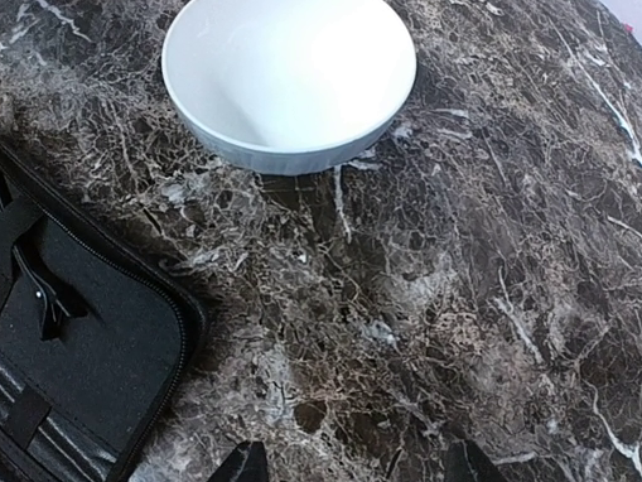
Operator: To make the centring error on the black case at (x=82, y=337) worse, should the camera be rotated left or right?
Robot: Right
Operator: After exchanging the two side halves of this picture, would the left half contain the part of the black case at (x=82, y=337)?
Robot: No
